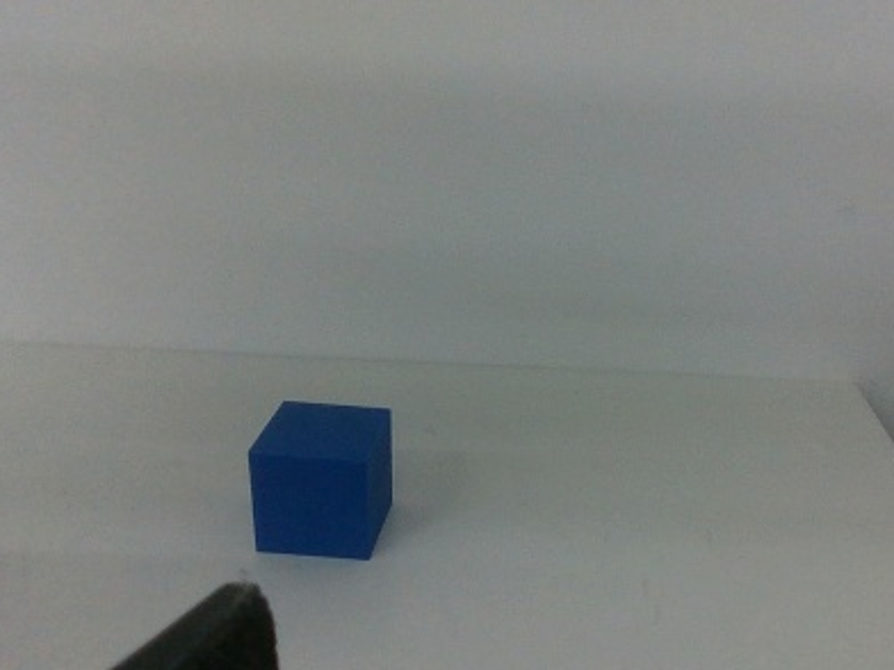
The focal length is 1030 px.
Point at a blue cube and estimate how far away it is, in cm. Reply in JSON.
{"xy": [320, 479], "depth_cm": 43.6}
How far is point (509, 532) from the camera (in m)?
0.481
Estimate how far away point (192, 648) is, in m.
0.098
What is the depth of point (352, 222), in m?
0.613
